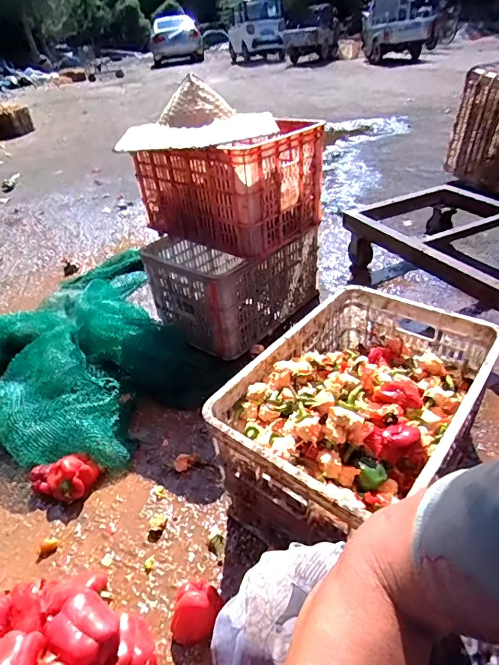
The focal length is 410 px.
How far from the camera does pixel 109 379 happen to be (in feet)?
3.645

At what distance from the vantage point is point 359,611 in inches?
9.82

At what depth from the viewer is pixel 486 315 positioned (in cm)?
134.0

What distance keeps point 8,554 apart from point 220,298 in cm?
73.9

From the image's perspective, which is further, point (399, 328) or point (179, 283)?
point (179, 283)

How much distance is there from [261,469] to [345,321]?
0.510 meters

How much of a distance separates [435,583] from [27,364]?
1101 millimetres

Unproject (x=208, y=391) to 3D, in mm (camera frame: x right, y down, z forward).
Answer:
(-110, 160, 1115)

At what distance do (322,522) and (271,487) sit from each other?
0.313 feet

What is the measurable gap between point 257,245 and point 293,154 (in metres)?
0.257

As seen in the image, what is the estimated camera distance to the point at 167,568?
77.7cm

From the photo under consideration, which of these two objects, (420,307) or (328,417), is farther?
(420,307)

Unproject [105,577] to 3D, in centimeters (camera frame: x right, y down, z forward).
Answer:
(-27.0, 45.8, 77.4)

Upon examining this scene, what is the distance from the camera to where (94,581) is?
716mm

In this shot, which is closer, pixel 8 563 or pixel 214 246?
pixel 8 563

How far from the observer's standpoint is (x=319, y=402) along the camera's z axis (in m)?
0.698

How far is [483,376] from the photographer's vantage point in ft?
2.379

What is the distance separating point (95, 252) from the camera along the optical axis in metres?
2.046

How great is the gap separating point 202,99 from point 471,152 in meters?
1.758

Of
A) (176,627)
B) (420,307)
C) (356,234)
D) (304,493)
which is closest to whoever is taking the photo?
(304,493)

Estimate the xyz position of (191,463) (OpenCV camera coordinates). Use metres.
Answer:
(-0.134, 0.301, 0.952)

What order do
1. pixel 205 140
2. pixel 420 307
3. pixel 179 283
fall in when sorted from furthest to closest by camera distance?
1. pixel 179 283
2. pixel 205 140
3. pixel 420 307

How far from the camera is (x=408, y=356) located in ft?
3.085
